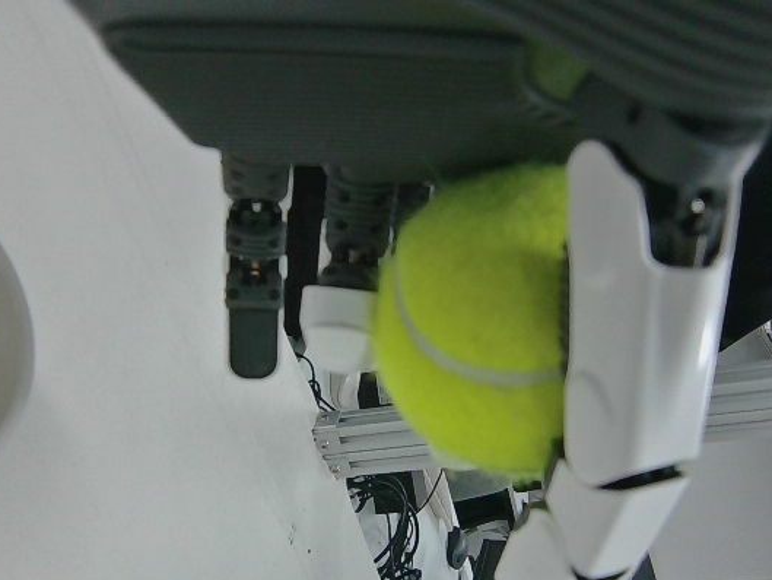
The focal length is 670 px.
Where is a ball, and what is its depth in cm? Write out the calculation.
Position in the image: (470, 306)
Endpoints: (469, 180), (469, 462)
Span in the image = 462 - 180 = 282 px
True span ≈ 4.7 cm
Depth = focal length · true span / span in the image = 670 · 4.7 / 282 = 11.2 cm
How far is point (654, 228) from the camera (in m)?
0.077
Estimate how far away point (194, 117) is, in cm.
9.2
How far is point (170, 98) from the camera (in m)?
0.088
